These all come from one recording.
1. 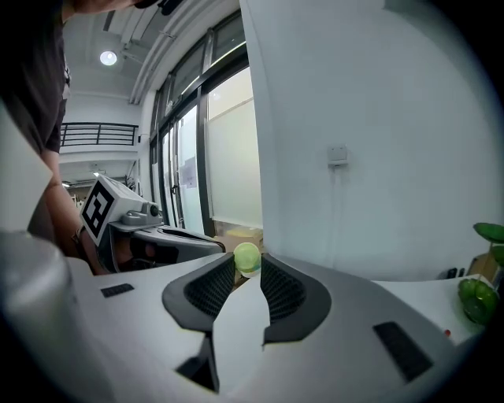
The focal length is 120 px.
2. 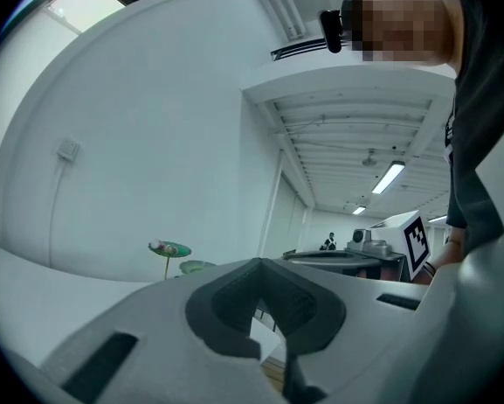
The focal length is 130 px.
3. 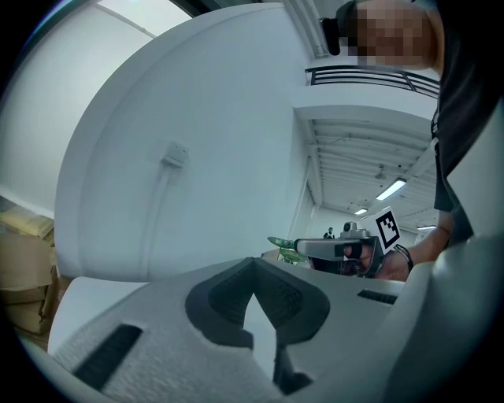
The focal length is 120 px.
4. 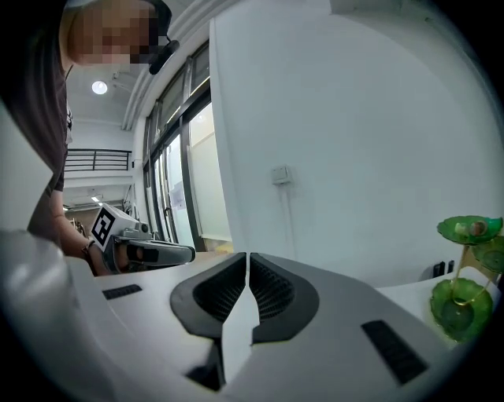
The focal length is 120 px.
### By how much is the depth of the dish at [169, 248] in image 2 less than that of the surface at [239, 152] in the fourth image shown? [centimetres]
19.9 cm

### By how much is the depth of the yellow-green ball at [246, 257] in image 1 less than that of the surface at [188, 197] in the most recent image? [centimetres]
140.5 cm

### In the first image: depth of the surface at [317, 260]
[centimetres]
51.9 cm

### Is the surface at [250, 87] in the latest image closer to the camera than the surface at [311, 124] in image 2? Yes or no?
Yes

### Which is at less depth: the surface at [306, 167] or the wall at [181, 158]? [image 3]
The wall at [181, 158]

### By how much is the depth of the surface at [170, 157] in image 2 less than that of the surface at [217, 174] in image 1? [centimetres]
62.2 cm

